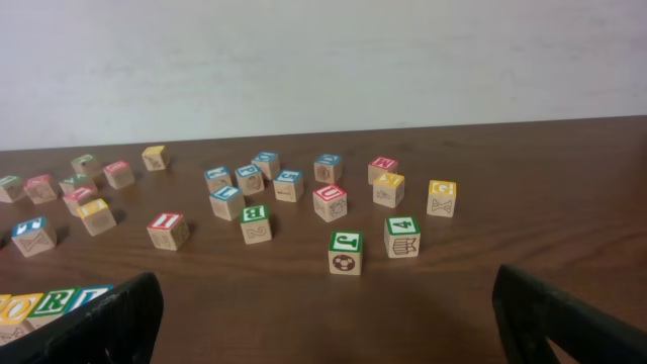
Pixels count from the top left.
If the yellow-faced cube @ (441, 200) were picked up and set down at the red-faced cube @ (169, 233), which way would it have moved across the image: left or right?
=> left
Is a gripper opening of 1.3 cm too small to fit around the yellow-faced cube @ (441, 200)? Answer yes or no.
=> yes
